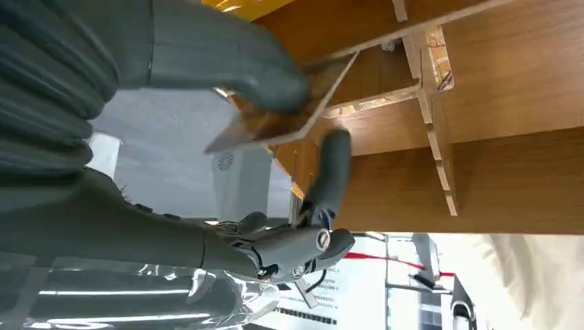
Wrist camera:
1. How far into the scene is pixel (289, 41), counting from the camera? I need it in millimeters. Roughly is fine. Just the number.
151
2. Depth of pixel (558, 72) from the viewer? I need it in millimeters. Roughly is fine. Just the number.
151
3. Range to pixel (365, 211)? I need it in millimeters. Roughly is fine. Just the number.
224
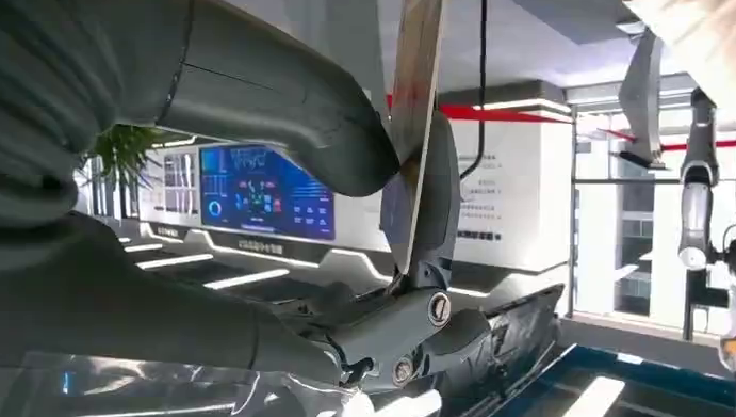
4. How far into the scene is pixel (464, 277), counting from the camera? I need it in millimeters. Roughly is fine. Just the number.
5444
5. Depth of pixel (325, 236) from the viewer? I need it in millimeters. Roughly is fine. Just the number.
7160
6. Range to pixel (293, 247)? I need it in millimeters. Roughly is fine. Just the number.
7491
